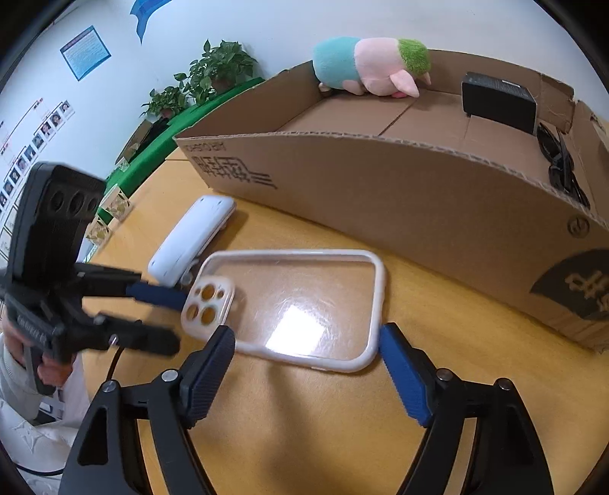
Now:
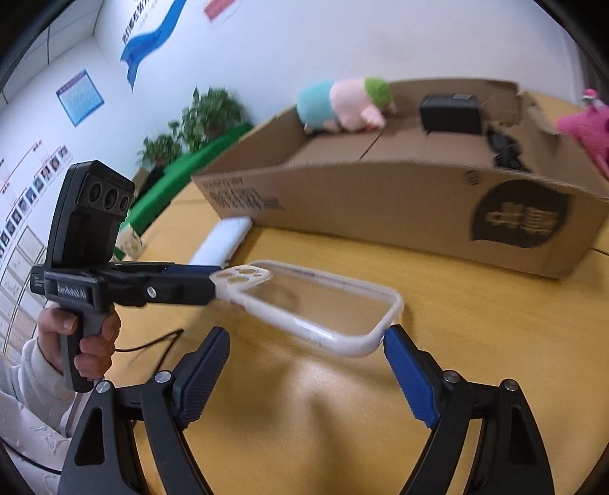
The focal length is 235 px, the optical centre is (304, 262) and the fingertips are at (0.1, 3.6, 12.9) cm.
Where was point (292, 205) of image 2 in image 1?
[288, 183]
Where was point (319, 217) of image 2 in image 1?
[322, 204]
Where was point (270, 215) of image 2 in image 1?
[260, 192]
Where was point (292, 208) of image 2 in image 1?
[287, 187]
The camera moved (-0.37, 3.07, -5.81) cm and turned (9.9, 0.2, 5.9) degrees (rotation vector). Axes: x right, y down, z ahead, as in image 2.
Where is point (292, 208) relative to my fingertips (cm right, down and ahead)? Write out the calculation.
Same point in image 1: (287, 187)
Lens distortion: small
Without the rotation = (287, 187) rotated by (-9.9, -0.2, -5.9) degrees = (282, 232)
Parallax in y = 232 - 208 = 24 px
Pixels from centre = 232 - 262 = -30 px
Depth = (focal length × move down - pixels from centre × move ahead) / parallax = (235 × 3.07 - (-30) × (-5.81)) / 24 = (721.45 - 174.3) / 24 = 547.15 / 24 = 22.8 cm
Right of the camera ≈ -1.1 cm
Down from the camera ≈ -5.4 cm
From the fingertips = (right, down, depth) - fingertips = (-1.1, -5.4, 22.8) - (0.1, 3.6, 12.9) = (-1.2, -9.0, 9.9) cm
Would closing now pinch that exact spot? no
